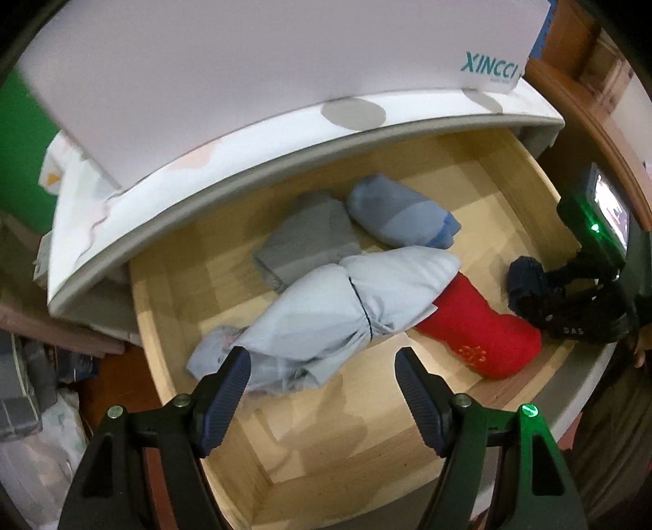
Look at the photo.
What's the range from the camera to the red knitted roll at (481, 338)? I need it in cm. ~15.7cm
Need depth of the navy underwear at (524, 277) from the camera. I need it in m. ~0.184m
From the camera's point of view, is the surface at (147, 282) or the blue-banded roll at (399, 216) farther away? the blue-banded roll at (399, 216)
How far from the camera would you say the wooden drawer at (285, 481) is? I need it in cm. ~16.7cm
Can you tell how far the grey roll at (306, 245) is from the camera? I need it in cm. ~19.1cm
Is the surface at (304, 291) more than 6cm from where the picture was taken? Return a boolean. true
